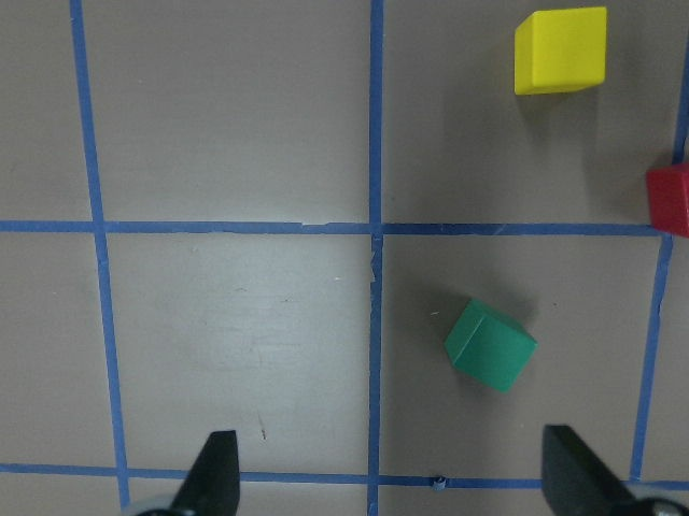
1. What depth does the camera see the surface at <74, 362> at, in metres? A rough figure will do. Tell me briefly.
I'd estimate 0.46 metres.
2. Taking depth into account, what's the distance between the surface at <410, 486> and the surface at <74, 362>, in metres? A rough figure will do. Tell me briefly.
0.33 metres
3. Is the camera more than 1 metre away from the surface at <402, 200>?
No
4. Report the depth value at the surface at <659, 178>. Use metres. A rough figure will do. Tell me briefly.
The depth is 0.39 metres.
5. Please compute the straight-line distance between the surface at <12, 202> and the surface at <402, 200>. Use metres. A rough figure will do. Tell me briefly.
That's roughly 0.33 metres.
